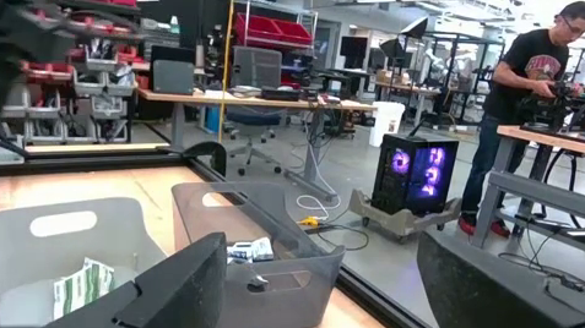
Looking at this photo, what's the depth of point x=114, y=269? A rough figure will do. approximately 42cm
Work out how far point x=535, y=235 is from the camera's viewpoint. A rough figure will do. approximately 264cm
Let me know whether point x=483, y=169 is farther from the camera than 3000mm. no
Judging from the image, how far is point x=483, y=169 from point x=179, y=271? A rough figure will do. approximately 267cm
